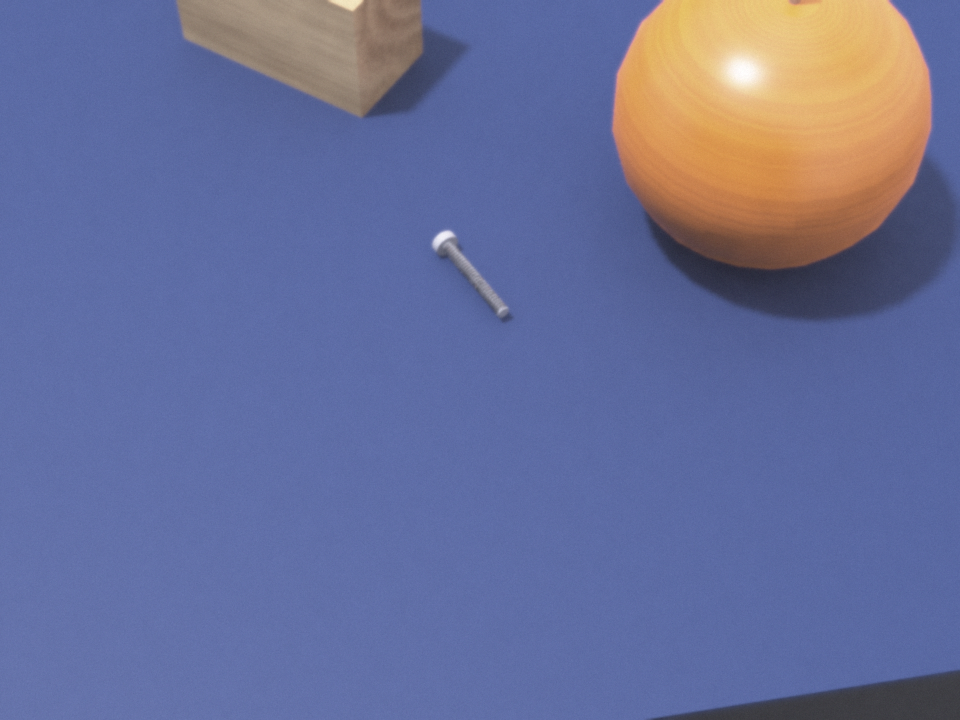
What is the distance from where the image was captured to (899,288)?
12.92 inches

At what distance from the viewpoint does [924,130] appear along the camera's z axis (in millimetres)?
301

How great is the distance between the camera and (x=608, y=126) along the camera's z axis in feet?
1.175

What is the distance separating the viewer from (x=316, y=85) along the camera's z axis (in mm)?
360

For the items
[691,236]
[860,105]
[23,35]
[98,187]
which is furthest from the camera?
[23,35]

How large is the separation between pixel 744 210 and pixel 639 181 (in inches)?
1.02

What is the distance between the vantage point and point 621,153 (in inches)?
12.33

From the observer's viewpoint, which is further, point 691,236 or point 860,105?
point 691,236

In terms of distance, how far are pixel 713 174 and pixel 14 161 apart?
0.170 metres

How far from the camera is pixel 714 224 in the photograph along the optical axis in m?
0.300

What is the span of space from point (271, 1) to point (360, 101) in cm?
3.2

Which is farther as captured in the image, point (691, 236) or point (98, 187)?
point (98, 187)

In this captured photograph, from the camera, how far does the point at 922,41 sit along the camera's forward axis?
0.377 meters

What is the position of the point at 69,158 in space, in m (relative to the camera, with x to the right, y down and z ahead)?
(-0.099, -0.049, 0.351)

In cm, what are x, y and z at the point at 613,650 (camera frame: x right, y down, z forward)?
(2.5, 5.5, 27.6)

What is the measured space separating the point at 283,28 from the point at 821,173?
138mm

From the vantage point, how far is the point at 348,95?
0.356 m
